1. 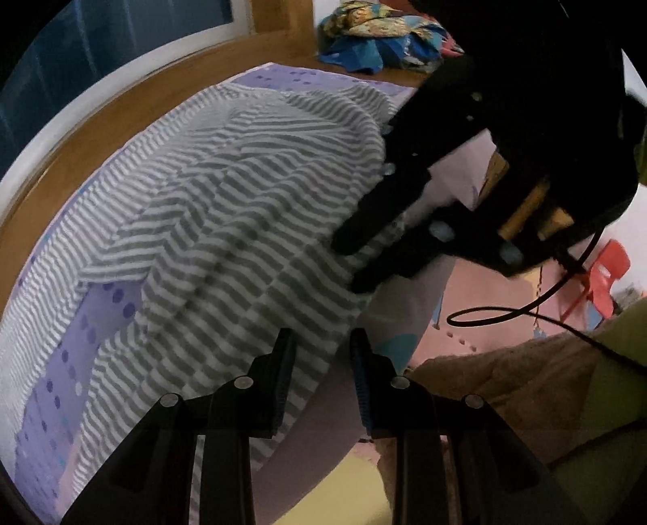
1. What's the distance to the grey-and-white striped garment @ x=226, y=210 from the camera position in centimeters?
Close to 17.3 centimeters.
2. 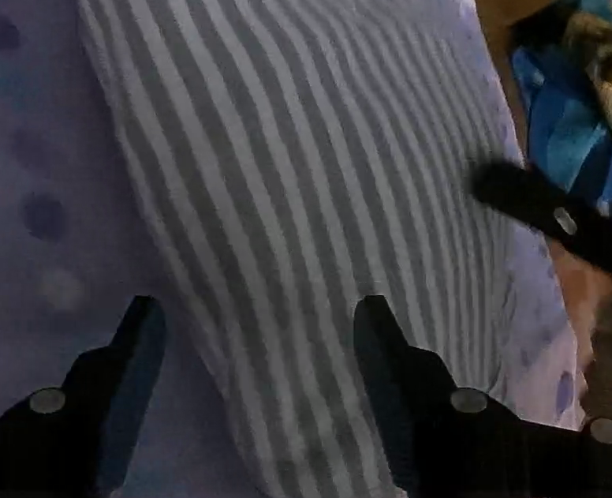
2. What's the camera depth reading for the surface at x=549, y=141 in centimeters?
The surface at x=549, y=141 sits about 44.1 centimeters away.
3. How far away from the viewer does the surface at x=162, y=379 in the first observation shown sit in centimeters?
Roughly 12.1 centimeters from the viewpoint.
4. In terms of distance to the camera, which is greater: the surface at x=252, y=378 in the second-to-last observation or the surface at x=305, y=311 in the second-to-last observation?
The farther one is the surface at x=305, y=311 in the second-to-last observation.
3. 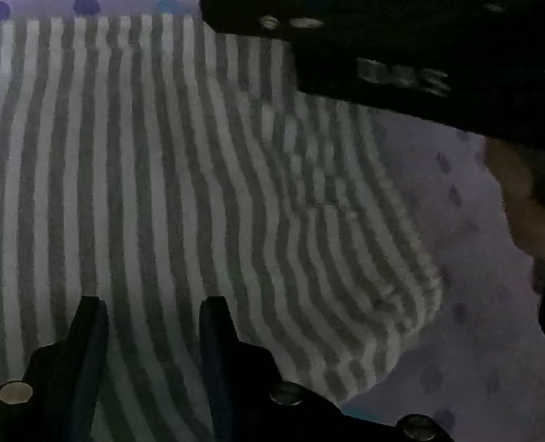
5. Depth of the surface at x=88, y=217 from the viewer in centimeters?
Its depth is about 12.4 centimeters.
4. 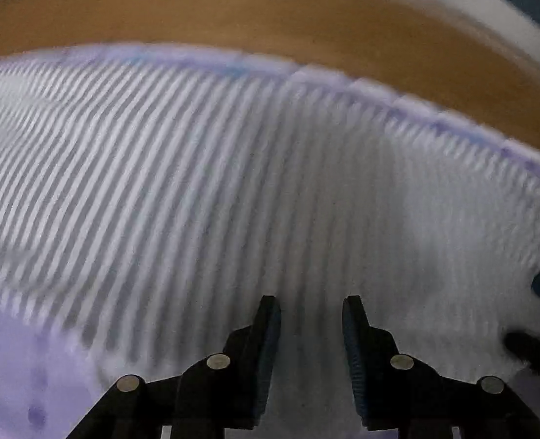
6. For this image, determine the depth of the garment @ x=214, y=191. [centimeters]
About 13.9 centimeters.
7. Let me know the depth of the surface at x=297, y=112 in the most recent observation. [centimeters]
Maybe 16.3 centimeters.
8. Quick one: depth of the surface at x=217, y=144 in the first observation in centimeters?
Depth: 22.1 centimeters.
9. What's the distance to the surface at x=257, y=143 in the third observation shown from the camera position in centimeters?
It's 16.4 centimeters away.
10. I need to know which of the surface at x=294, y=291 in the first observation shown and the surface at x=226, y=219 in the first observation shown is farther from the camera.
The surface at x=226, y=219 in the first observation shown.
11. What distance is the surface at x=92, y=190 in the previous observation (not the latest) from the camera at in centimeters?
About 12.8 centimeters.
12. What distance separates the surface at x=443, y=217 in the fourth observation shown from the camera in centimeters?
About 15.0 centimeters from the camera.
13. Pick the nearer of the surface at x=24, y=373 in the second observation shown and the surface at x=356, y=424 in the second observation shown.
That's the surface at x=24, y=373 in the second observation shown.
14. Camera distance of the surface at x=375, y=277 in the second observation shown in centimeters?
Roughly 17.2 centimeters.
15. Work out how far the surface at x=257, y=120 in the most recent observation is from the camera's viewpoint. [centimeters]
Estimated at 15.7 centimeters.
